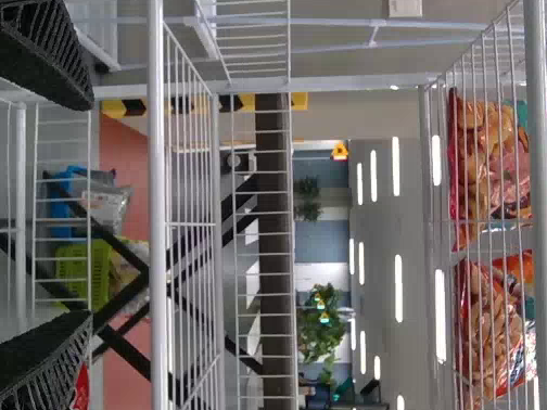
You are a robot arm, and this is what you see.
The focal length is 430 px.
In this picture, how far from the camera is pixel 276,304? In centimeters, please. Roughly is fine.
55 centimeters.
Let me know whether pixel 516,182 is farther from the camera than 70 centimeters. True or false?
False.
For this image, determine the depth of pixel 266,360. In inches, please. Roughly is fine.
22 inches.
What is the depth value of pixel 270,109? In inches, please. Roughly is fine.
22 inches.
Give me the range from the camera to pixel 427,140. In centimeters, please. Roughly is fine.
55 centimeters.
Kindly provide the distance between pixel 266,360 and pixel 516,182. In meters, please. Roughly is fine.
0.36 meters.
